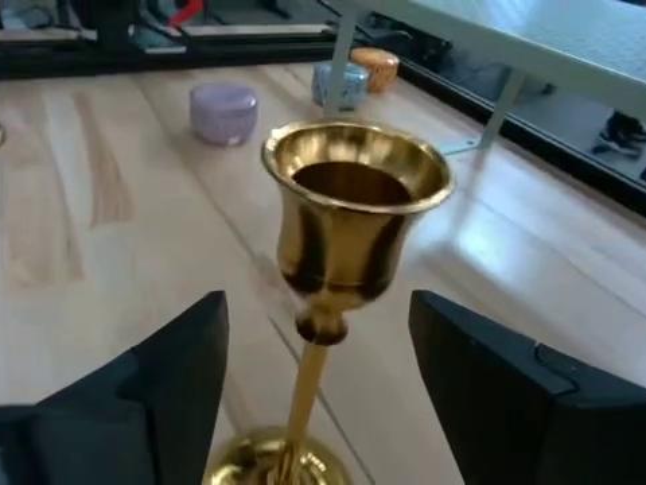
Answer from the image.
Tell me: the point at 120,173 or the point at 552,388, which is nearer the camera?
the point at 552,388
Can you tell how far the point at 73,85 is from the camera (metres)?
0.438 metres
Estimate the true distance between the point at 120,173 and the point at 2,221. Answer in metres.
0.090 metres
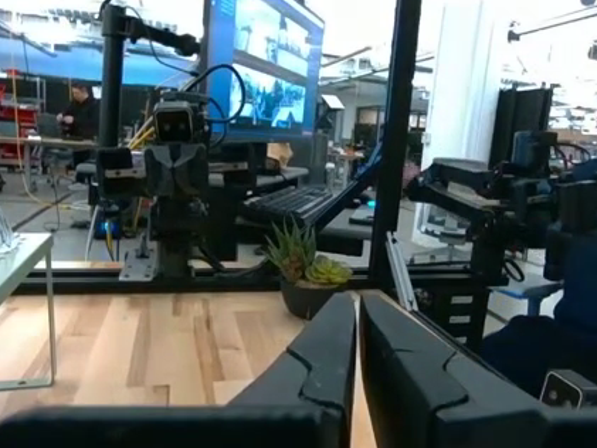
Tell me: the point at 376,350 or the point at 352,125, which is nearer the camera?
the point at 376,350
Can you tell how far the point at 301,192 is from the camera (metres)?
1.040 metres
Estimate the true distance between the point at 295,67 and the point at 301,192. Answer in metres.
0.298 metres
